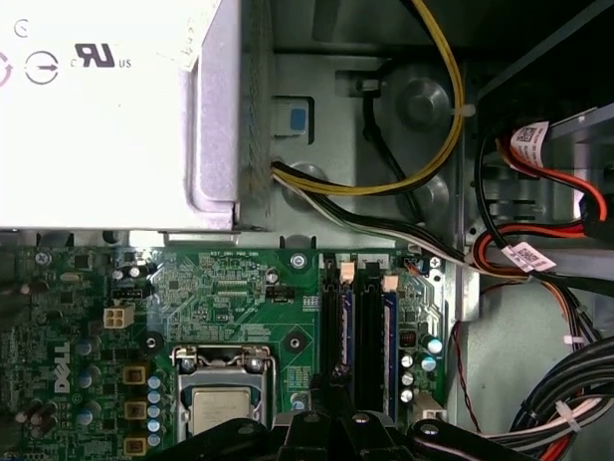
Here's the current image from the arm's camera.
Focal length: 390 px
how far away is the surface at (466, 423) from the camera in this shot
22.4 cm.
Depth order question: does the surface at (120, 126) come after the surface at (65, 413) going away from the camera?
No.
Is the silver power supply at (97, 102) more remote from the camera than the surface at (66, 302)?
No.
